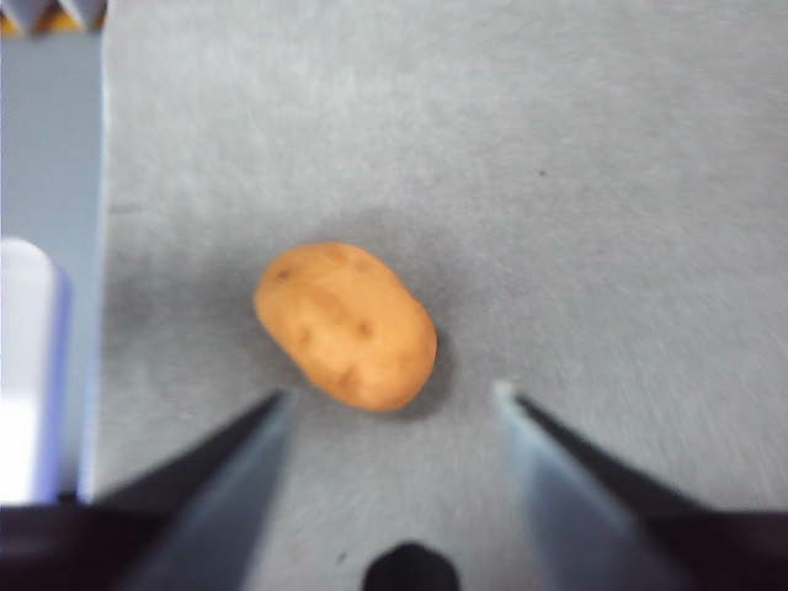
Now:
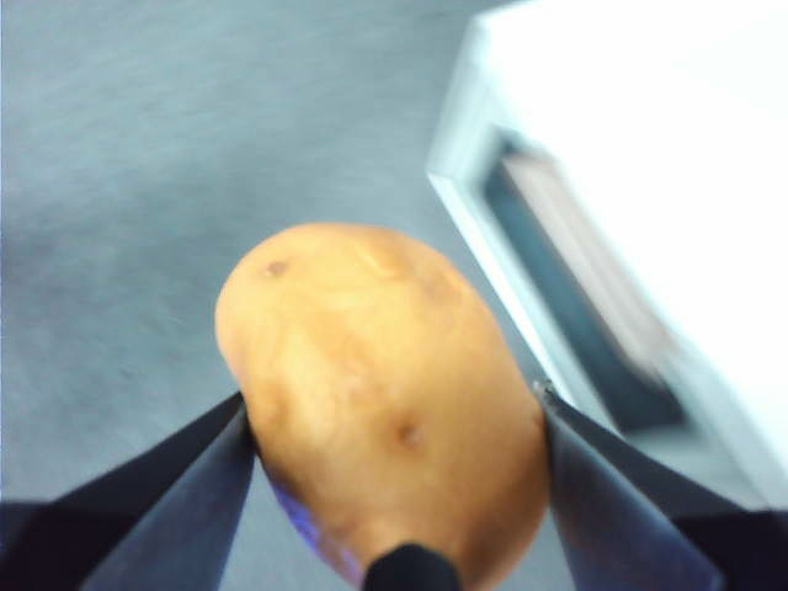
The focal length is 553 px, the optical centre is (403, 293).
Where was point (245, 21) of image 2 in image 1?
[649, 66]
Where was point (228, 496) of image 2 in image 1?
on the gripper
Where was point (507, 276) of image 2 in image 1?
out of view
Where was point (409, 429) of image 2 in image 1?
moved
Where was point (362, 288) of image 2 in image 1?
moved
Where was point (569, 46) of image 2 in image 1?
out of view
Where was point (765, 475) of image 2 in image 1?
out of view
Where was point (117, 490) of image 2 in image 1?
on the gripper
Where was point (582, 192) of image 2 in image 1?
out of view
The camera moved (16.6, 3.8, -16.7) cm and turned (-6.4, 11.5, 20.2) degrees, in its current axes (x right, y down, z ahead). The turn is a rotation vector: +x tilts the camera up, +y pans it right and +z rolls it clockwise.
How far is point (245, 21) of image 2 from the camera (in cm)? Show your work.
Match in image 1: (649, 66)
Lens distortion: small
With the camera's turn undone = (649, 66) rotated by (6.4, -11.5, -20.2) degrees = (436, -49)
Parallax in x = 436 - 245 = 191 px
Pixels from centre = 436 - 403 = 33 px
Depth = (focal length * move right - pixels from centre * move ahead) / parallax = (553 * 16.6 - 33 * (-16.7)) / 191 = (9179.8 - (-551.1)) / 191 = 9730.9 / 191 = 50.9 cm
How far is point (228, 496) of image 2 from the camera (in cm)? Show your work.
Match in image 1: it moves with the camera, so can't triangulate
Depth ≈ 10.6 cm
